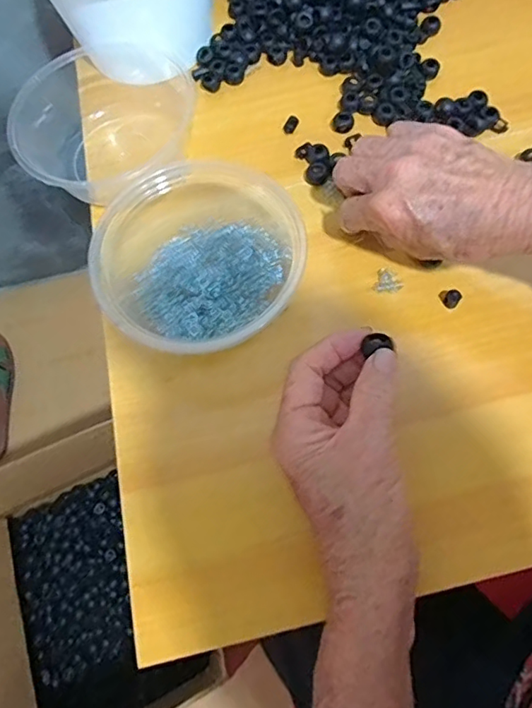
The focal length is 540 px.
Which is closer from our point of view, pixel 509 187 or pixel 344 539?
pixel 344 539

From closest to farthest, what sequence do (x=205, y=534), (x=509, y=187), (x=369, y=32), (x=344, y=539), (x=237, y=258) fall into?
(x=344, y=539), (x=509, y=187), (x=205, y=534), (x=237, y=258), (x=369, y=32)

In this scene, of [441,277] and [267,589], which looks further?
[441,277]

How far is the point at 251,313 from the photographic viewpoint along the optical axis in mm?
369

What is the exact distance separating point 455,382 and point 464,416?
0.073 feet

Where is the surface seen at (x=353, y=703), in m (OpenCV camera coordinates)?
(0.039, 0.152, 0.254)

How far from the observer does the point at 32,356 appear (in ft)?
3.103

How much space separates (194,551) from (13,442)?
2.110ft

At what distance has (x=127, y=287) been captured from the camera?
0.385 m

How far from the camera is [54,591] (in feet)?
2.459

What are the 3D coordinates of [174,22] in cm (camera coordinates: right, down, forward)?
(-7.8, -28.5, 43.9)

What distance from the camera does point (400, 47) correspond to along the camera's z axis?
0.447 m

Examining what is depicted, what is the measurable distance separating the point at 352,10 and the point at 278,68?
0.267ft

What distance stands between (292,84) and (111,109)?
0.537 ft

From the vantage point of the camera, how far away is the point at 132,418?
1.207 ft

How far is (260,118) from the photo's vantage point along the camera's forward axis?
1.484 feet

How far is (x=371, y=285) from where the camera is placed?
0.389m

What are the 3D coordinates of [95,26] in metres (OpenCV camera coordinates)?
(-0.138, -0.265, 0.413)

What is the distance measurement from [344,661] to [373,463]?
0.087 metres

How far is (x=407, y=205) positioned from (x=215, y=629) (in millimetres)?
267

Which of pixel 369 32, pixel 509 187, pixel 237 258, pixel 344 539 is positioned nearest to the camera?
pixel 344 539

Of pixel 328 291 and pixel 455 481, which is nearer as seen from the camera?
pixel 455 481

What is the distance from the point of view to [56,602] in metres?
0.747
